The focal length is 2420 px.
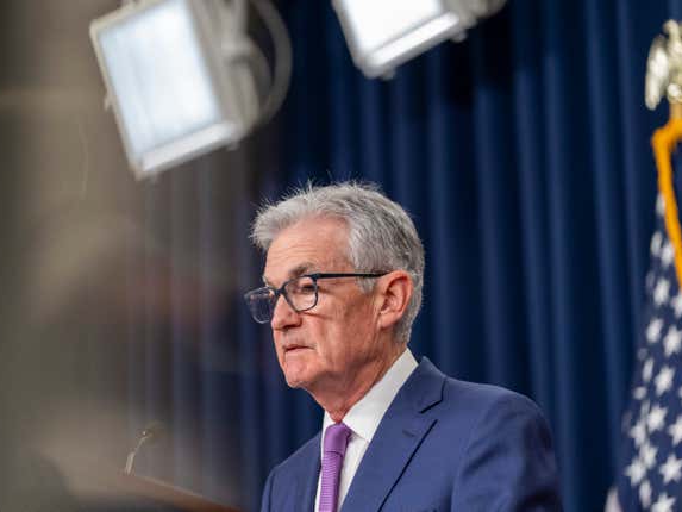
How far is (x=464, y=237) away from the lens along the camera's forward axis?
8393mm

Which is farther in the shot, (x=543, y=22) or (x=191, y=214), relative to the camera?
(x=191, y=214)

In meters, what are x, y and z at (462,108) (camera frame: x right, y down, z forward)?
(0.43, -0.52, 8.53)

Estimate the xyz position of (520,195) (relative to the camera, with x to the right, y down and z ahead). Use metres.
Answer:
(0.60, -0.20, 8.14)

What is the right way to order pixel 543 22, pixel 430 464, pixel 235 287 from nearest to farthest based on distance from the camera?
pixel 430 464
pixel 543 22
pixel 235 287

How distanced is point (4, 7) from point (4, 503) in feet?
23.1

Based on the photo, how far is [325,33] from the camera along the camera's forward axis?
9.59 metres

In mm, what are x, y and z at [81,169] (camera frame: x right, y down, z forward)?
(-1129, -375, 10526)

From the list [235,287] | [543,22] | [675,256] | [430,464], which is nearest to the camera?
[430,464]

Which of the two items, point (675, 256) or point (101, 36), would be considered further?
point (101, 36)

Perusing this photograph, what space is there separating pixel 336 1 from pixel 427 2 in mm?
563

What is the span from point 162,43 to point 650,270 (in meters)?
2.32

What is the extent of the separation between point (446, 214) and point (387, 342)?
391 centimetres

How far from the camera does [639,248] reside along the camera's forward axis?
24.0 feet

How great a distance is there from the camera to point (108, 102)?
941 cm

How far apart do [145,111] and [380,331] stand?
434cm

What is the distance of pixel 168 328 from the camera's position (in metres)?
10.1

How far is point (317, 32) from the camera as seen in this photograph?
31.6 feet

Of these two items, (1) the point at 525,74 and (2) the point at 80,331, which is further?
(2) the point at 80,331

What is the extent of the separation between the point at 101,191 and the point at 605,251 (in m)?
3.56

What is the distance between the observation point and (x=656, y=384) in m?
6.35

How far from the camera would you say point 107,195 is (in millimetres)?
10526

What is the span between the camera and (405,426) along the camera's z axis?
13.7 ft
